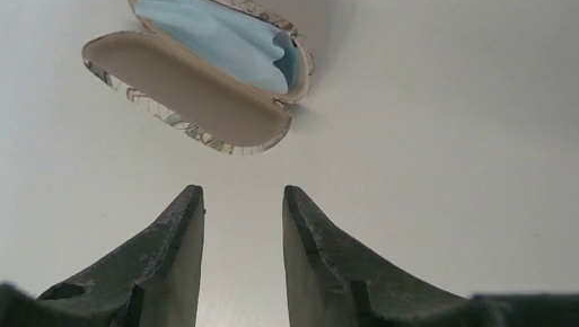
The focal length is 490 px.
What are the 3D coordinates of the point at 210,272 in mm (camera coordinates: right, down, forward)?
(-54, 73, 327)

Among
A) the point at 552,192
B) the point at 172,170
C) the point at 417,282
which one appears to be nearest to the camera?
the point at 417,282

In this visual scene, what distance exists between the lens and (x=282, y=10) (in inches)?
12.87

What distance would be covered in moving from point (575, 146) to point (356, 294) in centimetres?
23.6

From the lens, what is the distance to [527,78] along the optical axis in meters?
0.273

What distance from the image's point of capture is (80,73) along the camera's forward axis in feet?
1.260

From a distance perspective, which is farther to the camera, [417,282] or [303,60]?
[303,60]

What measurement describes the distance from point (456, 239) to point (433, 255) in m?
0.015

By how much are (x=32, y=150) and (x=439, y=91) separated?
0.325m

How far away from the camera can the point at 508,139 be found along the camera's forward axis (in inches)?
10.77

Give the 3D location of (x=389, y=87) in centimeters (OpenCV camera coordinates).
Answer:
(6.0, -4.6, 29.8)

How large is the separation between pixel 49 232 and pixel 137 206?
0.090 meters

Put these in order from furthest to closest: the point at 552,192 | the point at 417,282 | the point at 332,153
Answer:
1. the point at 332,153
2. the point at 552,192
3. the point at 417,282

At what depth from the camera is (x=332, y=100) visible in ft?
1.014

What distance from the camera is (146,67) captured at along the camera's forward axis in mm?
321

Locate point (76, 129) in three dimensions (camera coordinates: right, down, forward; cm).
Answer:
(-17.4, -2.8, 38.0)

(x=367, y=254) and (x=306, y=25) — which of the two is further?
(x=306, y=25)

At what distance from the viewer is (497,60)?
0.279m

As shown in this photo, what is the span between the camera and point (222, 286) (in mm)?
323

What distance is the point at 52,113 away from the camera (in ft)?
1.281

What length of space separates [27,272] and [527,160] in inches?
14.66

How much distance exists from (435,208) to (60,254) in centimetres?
28.3
